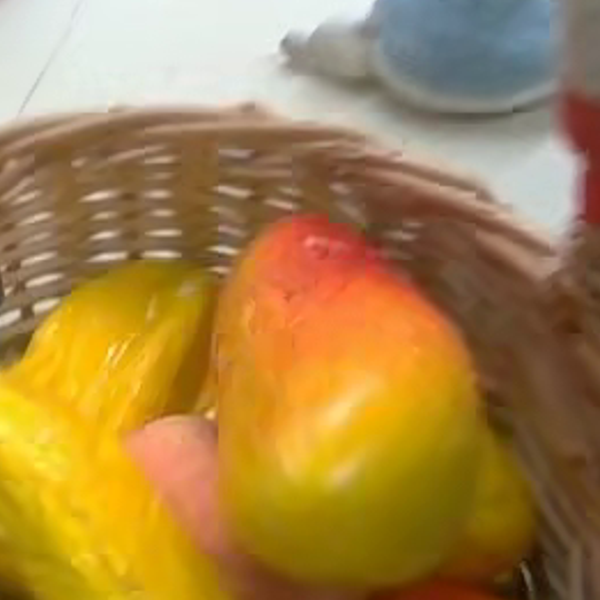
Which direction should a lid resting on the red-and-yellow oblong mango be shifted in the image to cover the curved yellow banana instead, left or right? Left
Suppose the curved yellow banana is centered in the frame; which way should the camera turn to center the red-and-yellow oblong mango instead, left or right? Right
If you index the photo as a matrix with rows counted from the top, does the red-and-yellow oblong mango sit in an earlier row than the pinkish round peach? Yes
